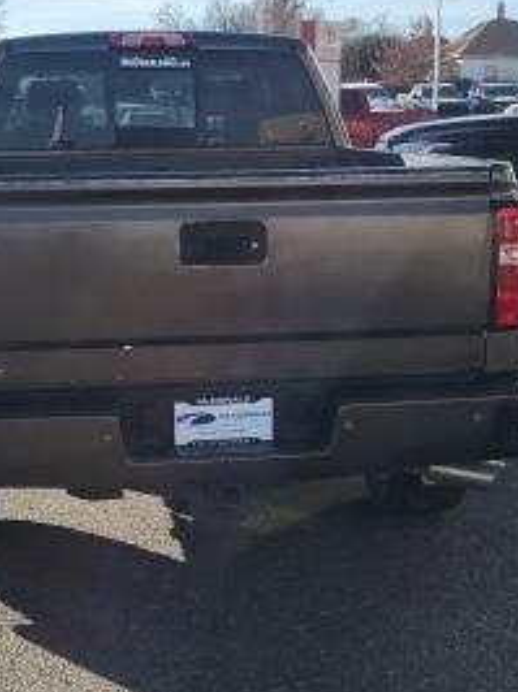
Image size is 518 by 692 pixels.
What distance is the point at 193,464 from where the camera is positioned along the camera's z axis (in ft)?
12.0

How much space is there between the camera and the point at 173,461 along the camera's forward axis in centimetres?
365

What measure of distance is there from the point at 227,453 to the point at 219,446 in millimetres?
34

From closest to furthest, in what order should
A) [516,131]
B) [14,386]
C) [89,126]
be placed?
[14,386] → [89,126] → [516,131]

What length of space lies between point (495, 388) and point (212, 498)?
0.96 meters

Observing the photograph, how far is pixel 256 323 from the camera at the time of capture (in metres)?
3.65

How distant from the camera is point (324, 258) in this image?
143 inches

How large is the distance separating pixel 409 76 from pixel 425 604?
77288mm

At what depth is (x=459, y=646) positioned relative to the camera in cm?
390

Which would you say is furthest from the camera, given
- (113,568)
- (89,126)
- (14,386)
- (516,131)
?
(516,131)

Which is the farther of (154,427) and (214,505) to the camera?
(214,505)

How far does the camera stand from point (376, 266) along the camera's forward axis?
366 centimetres

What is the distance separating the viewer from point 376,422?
3704mm

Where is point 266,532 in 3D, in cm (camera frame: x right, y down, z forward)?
(3, 72, 487)

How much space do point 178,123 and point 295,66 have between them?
2.08 ft

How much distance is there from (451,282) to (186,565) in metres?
1.53

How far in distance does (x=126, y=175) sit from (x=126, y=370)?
607mm

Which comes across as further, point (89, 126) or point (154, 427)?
point (89, 126)

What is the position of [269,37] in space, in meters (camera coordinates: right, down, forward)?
(0.05, -1.46, 5.79)

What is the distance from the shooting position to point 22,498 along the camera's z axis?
5.22 metres

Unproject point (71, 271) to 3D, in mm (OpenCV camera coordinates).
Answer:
(-533, -212, 3500)

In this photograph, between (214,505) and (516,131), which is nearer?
(214,505)

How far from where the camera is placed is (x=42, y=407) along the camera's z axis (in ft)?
11.7
